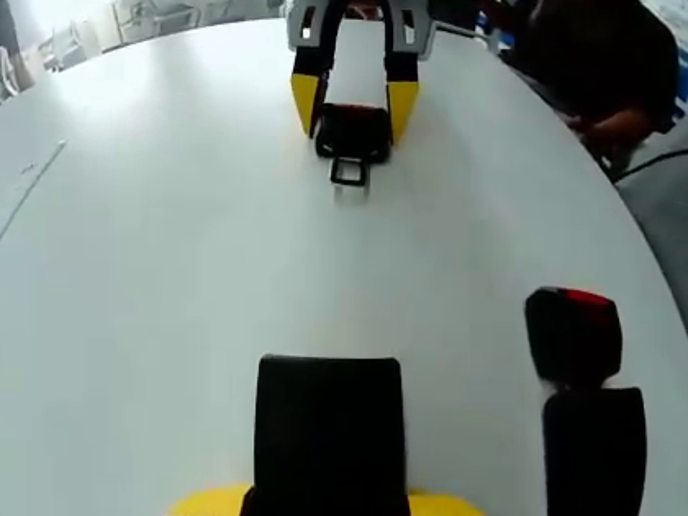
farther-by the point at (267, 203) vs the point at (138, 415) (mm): 84
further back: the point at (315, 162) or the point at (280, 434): point at (315, 162)
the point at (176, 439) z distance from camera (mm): 119
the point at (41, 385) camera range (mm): 124
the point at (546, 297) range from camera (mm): 149
